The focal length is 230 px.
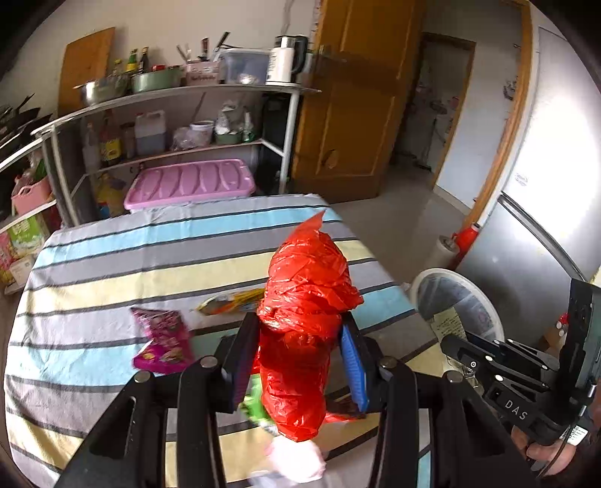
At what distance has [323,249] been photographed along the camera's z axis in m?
0.118

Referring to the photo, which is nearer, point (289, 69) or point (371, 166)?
point (289, 69)

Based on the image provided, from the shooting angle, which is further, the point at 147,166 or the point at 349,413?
the point at 147,166

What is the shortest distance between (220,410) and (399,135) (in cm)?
324.6

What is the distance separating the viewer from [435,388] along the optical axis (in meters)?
0.064

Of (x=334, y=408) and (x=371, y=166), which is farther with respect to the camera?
(x=371, y=166)

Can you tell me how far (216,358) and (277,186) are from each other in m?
1.158

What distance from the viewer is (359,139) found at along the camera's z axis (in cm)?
126.4

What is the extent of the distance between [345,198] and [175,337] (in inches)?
59.86

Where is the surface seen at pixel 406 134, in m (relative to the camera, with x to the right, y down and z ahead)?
(1.520, -1.714, 2.615)

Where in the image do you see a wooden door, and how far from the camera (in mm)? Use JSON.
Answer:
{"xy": [357, 94], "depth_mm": 1028}

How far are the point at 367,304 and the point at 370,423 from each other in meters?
0.146

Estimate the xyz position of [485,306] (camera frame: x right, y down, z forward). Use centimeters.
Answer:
(40.9, 10.6, 37.1)

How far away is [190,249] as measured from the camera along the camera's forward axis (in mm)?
300

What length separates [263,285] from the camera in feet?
0.904

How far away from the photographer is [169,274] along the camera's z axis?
10.25 inches

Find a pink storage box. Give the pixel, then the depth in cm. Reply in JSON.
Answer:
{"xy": [190, 181], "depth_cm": 84.6}

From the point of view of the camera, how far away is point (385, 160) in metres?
1.501

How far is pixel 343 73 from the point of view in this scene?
35.34 inches

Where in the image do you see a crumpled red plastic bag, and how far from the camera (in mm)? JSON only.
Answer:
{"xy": [304, 311], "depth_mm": 103}
